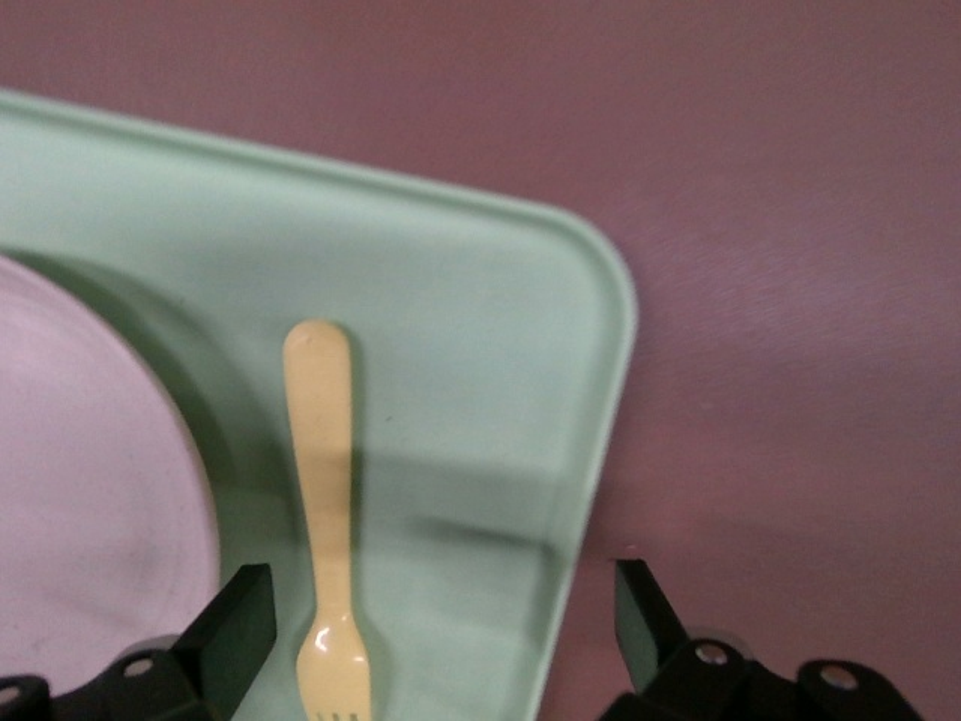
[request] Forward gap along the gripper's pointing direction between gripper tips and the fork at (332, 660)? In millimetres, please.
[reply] 26 mm
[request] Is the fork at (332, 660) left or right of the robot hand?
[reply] Left
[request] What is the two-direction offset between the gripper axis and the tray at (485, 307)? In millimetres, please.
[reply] Right by 11 mm, up by 75 mm
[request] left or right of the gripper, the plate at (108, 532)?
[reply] Left
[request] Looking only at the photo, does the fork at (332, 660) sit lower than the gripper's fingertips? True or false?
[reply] True
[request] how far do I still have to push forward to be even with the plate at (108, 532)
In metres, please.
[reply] 0.033 m
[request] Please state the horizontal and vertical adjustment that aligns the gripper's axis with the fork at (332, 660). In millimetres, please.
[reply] Left by 40 mm, down by 44 mm
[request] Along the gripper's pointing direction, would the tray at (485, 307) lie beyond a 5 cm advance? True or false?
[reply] False
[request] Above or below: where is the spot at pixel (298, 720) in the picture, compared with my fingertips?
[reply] Below
